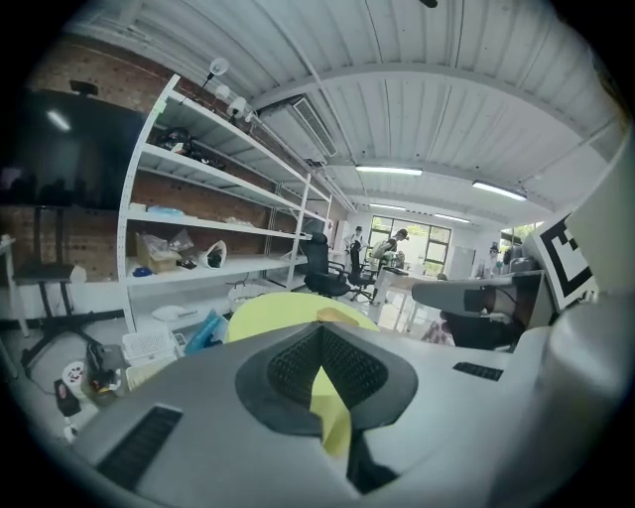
Check: pixel [212, 275] nearer than 2 metres to camera? Reply YES or NO.
YES.
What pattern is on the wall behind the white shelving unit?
Reddish-brown brickwork
Check which of pixel [424, 150] and the table at [278, 310] is farther from the camera.
Pixel [424, 150].
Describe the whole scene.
This is a wide fisheye view of a bright workshop or office with a white ribbed ceiling and strip lights. A white shelving unit holding assorted items stands on the left near a large dark screen, with office chairs and people further back near the windows. Grey gripper parts fill the foreground, with a rounded yellow-green surface just beyond them.
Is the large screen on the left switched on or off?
The large screen looks switched off, with a dark display showing only reflections.
